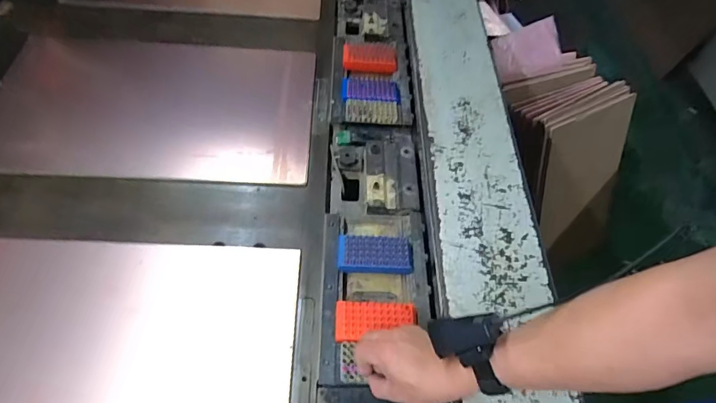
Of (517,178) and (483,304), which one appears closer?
(483,304)

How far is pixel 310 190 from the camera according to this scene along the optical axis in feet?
2.471

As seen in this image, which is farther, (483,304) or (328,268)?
(328,268)

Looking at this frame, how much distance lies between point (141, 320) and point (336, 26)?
777 mm

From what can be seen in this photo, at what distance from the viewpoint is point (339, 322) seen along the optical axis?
61.1 centimetres

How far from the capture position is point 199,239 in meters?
0.682

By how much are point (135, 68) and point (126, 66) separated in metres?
0.022

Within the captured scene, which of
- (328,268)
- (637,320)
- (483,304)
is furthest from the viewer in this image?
(328,268)

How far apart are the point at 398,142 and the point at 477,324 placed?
0.461 metres

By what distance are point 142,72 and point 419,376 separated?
0.976 m

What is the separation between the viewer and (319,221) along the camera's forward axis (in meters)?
0.716

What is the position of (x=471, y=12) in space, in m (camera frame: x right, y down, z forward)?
(0.264, -0.439, 1.024)

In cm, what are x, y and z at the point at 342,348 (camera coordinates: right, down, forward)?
(-2.2, 20.0, 60.0)

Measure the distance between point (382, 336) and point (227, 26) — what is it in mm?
836

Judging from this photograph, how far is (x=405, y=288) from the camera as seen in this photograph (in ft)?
2.275

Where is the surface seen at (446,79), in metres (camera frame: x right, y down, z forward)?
(0.174, -0.238, 0.861)

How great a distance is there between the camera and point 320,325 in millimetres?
628

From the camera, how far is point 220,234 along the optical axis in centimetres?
69.3

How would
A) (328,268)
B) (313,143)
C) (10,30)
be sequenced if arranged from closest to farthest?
(328,268), (313,143), (10,30)

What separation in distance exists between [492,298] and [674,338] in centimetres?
27.8

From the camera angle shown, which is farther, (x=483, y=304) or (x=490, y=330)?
(x=483, y=304)

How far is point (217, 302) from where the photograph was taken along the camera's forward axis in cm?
63.7

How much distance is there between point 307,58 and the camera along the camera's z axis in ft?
3.086
